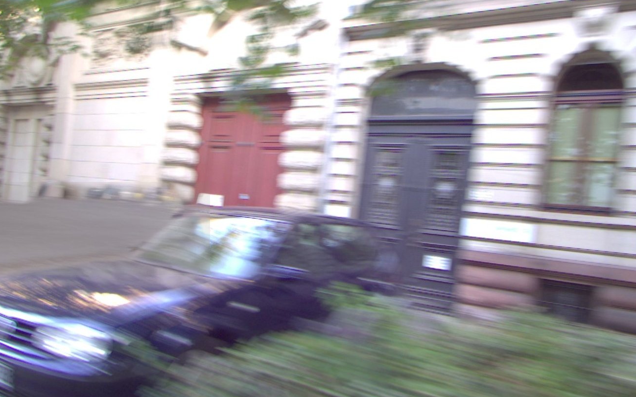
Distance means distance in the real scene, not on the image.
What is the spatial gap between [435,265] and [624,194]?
2975 millimetres

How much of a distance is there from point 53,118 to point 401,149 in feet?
34.3

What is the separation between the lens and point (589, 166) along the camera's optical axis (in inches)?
281

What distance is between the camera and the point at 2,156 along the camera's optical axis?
16.0m

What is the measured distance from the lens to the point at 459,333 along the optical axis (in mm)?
6525

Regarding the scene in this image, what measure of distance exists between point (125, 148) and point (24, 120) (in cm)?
555

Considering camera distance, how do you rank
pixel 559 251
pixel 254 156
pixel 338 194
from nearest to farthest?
pixel 559 251 → pixel 338 194 → pixel 254 156

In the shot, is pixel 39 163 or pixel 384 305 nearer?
pixel 384 305

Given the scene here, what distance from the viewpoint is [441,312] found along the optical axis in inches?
310

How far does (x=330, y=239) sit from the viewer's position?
170 inches

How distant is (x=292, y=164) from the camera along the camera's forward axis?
365 inches

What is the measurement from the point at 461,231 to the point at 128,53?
20.8ft

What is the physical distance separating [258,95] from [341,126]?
495 centimetres

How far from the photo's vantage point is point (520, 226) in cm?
703

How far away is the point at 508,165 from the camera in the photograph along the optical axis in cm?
729

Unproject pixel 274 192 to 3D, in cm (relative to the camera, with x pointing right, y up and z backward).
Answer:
(-88, 11, -1002)

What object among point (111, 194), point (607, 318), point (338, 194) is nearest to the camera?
point (607, 318)

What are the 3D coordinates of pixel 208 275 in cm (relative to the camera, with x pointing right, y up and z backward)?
(-75, -52, -335)

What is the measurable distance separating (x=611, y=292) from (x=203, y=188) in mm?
8271

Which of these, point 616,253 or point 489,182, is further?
point 489,182

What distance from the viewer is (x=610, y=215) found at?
676cm

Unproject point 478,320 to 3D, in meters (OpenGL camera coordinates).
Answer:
(2.42, -1.77, -7.08)

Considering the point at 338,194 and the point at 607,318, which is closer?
the point at 607,318
